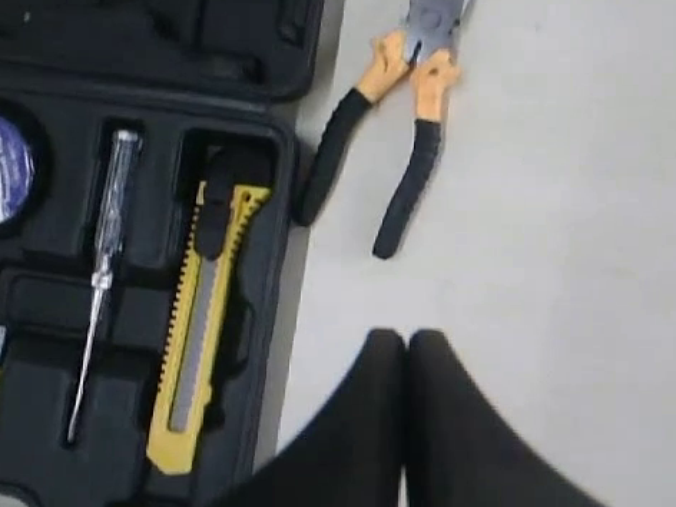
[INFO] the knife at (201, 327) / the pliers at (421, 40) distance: 17 centimeters
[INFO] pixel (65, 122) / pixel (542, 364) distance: 25 centimeters
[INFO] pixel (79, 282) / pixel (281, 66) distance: 14 centimeters
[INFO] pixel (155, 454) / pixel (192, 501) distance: 3 centimeters
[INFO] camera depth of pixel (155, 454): 33 centimeters
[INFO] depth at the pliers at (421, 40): 32 centimeters
